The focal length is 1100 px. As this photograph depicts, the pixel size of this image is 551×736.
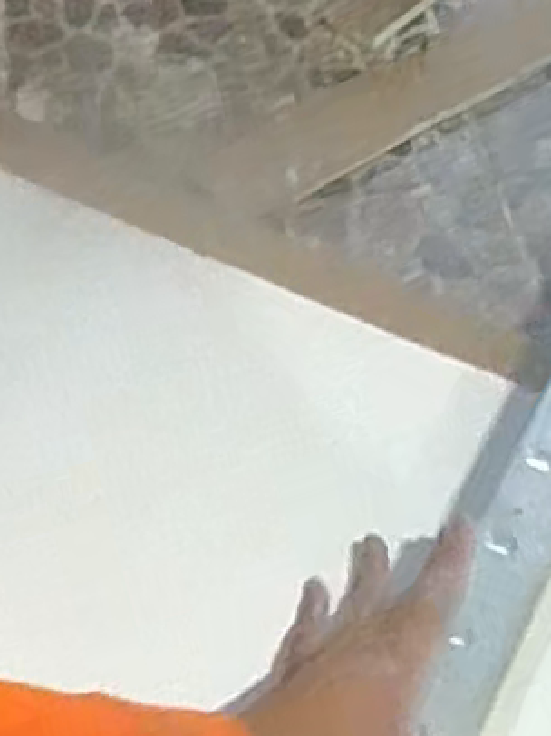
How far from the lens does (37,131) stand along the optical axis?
77.3 cm

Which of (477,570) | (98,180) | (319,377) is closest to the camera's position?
(477,570)

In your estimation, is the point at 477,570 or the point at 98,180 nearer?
the point at 477,570

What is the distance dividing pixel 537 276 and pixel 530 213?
0.173 ft

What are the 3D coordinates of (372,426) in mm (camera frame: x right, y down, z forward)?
(56, 35, 639)

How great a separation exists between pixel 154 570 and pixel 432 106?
0.377 meters

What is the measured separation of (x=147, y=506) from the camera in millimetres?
664

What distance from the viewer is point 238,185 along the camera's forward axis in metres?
0.730

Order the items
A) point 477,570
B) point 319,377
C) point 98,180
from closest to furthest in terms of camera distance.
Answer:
point 477,570 → point 319,377 → point 98,180

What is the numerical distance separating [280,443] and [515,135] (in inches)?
11.30

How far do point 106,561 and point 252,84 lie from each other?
365 mm

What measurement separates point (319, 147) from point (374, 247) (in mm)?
92

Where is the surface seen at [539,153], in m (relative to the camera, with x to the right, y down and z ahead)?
(0.179, -0.145, 0.764)

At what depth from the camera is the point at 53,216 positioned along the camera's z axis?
701mm

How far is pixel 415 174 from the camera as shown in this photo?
2.460ft

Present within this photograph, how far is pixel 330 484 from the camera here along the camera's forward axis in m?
0.638

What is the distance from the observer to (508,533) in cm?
50.7

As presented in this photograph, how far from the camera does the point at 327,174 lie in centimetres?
74.3

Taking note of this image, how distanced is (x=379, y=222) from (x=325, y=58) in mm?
166

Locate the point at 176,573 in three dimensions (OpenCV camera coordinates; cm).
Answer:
(-5.9, 12.4, 64.9)

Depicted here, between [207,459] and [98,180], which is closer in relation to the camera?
[207,459]

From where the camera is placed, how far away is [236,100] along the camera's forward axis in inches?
31.41
